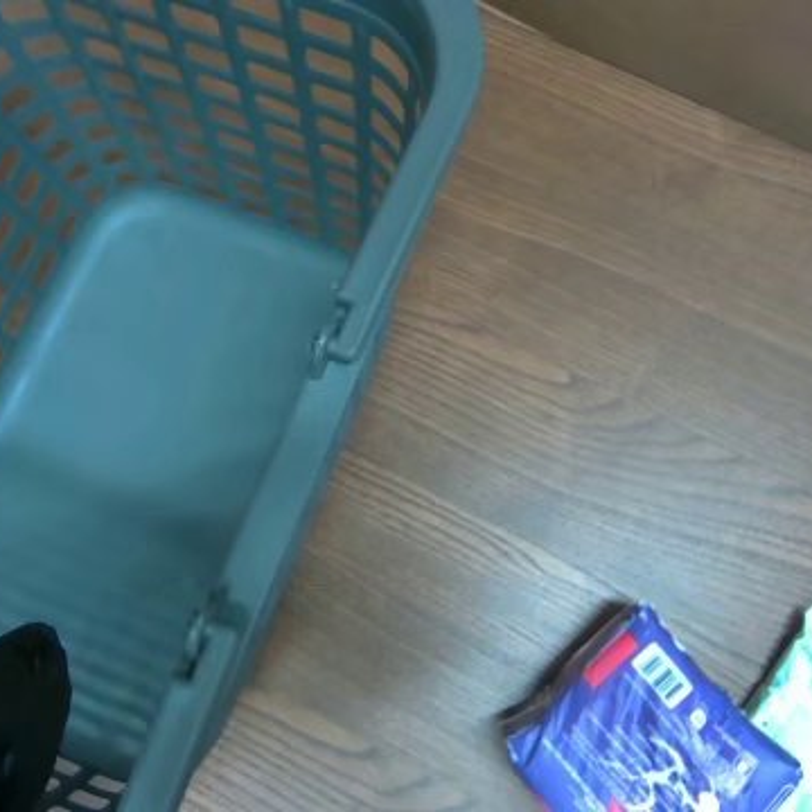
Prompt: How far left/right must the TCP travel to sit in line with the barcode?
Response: 12.5 cm right

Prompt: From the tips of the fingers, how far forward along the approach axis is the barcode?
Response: Approximately 24.6 cm

